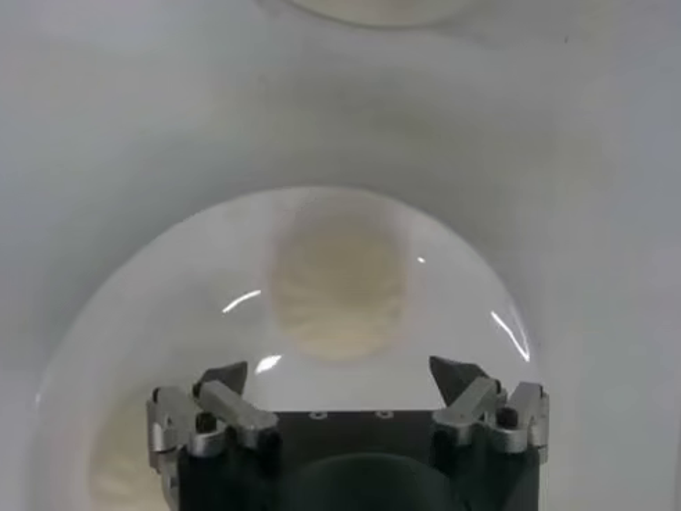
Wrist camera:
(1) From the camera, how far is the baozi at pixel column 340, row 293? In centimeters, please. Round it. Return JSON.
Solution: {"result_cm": 29}
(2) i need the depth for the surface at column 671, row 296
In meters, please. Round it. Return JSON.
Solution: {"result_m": 0.38}
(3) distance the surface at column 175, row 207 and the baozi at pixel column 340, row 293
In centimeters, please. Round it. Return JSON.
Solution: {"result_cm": 11}
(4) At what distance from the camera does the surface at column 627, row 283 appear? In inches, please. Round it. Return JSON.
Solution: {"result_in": 14}
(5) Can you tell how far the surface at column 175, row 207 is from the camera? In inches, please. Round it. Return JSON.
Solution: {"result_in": 10}
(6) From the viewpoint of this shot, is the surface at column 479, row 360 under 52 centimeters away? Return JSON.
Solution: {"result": true}
